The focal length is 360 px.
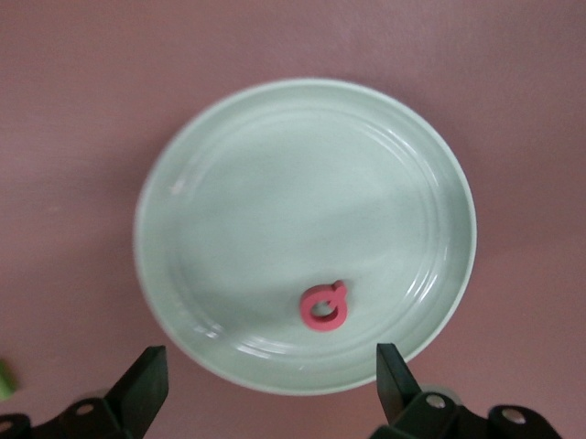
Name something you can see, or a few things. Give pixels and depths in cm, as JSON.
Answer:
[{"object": "pale green plate", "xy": [275, 183], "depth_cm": 21.4}, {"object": "red letter", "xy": [322, 305], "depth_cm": 23.8}]

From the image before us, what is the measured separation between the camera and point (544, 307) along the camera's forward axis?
251mm

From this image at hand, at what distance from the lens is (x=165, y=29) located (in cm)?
19.3

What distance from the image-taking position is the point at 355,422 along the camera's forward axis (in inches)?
11.06

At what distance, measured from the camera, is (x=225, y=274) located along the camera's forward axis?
23.1cm

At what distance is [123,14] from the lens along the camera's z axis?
0.623ft

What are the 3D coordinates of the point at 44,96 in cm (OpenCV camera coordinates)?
(-14.4, -7.2, 20.2)

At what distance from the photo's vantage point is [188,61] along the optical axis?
7.78 inches

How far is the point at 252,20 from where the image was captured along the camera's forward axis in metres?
0.192

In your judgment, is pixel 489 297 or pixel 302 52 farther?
pixel 489 297

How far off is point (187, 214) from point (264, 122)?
73 mm

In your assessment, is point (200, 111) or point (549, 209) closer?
point (200, 111)

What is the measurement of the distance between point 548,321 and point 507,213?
0.094 m

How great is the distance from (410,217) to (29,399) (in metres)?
0.311

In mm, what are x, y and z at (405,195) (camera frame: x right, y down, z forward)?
(67, -16, 217)

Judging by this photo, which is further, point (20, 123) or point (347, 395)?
point (347, 395)

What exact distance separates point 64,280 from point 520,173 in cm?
30.5

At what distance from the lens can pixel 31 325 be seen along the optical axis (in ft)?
0.813
